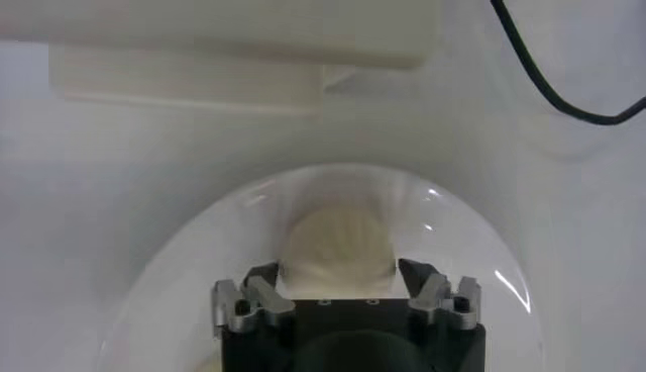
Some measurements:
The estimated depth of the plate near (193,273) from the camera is 21.2 centimeters.
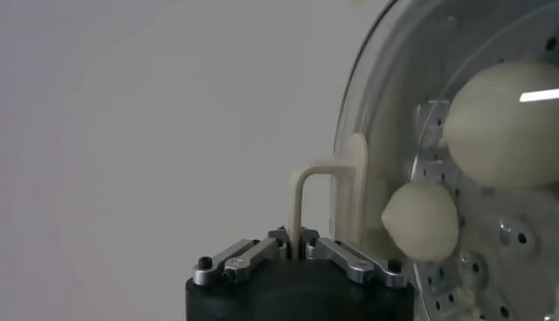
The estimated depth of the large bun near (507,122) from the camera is 15.9 centimeters.
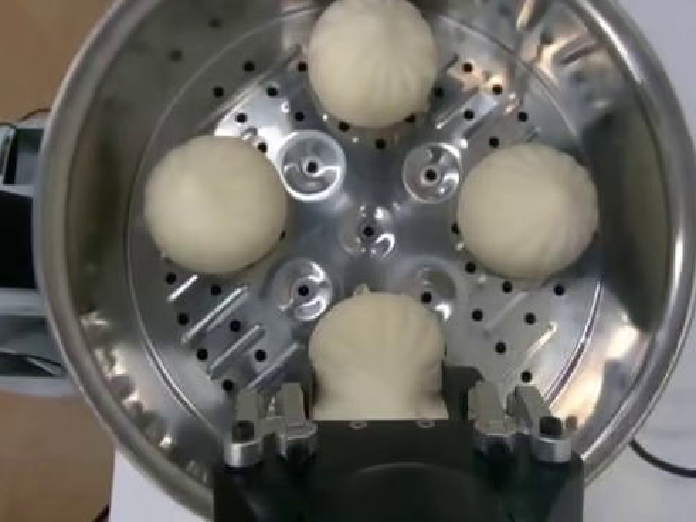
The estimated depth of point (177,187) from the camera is 23.0 centimeters.
